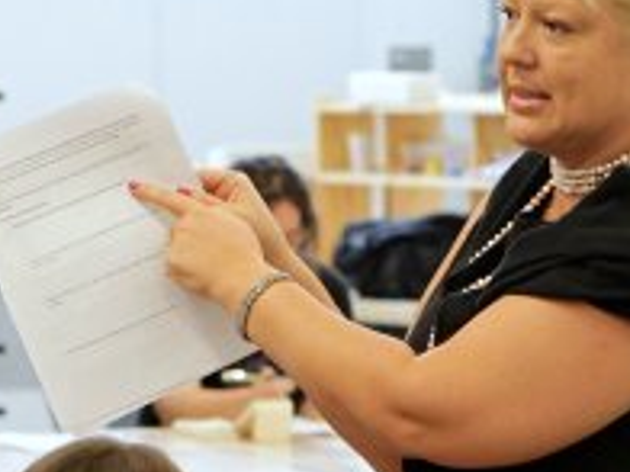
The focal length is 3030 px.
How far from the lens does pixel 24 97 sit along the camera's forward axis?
12743mm

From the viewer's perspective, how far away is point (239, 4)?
13190 mm

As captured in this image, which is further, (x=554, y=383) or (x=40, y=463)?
(x=40, y=463)

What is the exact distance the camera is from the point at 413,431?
86.9 inches

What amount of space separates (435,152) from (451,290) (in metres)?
8.94

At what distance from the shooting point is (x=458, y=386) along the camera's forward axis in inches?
86.4

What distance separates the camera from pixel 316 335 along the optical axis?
225 centimetres

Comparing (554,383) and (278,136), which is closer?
(554,383)

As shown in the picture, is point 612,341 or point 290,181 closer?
point 612,341

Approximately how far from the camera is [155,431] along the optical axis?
219 inches

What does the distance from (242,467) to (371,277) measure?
155 inches

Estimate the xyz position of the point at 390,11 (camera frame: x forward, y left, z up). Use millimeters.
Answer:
(13419, -334, 995)

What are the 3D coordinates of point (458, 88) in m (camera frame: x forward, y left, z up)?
(13.54, -0.64, 0.66)

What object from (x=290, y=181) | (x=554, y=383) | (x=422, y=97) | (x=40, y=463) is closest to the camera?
(x=554, y=383)

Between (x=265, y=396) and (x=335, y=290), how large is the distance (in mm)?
350

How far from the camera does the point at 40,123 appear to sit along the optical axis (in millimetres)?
2551

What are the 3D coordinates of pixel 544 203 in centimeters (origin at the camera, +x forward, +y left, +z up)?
(242, -18, 3)

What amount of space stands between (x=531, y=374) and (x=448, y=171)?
8.94 metres

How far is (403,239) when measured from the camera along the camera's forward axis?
872 centimetres

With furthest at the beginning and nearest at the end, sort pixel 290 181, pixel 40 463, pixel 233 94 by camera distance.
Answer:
pixel 233 94 → pixel 290 181 → pixel 40 463

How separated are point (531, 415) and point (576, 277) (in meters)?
0.11

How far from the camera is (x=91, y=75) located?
13.0 meters

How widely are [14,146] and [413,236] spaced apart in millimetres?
6190
